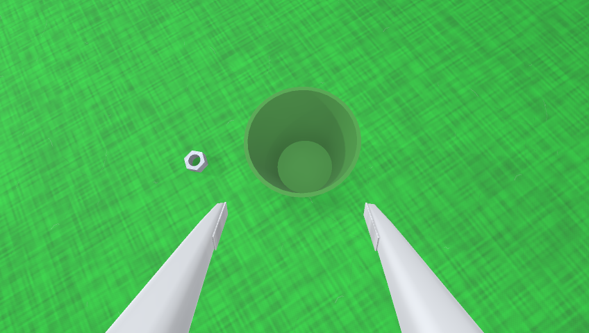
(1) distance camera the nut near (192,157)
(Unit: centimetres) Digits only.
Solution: 29.3
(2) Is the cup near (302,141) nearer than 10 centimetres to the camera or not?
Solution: No.
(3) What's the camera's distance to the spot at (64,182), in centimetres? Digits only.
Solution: 30.1
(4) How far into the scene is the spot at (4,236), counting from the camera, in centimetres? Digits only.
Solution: 29.0
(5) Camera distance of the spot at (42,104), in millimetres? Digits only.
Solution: 327
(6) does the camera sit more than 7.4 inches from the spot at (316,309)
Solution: Yes.
